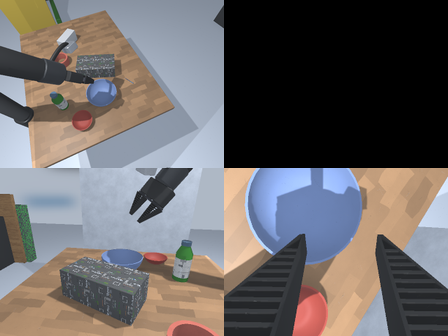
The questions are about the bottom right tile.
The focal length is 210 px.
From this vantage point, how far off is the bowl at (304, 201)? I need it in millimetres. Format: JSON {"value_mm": 316}
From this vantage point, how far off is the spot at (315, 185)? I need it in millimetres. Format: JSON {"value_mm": 317}
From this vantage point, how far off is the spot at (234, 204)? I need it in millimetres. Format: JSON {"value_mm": 284}
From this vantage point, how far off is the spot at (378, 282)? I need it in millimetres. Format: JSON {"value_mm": 395}
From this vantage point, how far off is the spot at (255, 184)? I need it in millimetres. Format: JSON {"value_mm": 255}
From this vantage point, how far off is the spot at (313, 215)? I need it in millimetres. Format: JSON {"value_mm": 324}
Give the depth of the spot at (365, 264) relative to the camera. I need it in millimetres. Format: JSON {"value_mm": 379}
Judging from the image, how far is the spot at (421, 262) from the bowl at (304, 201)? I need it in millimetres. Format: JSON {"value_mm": 599}
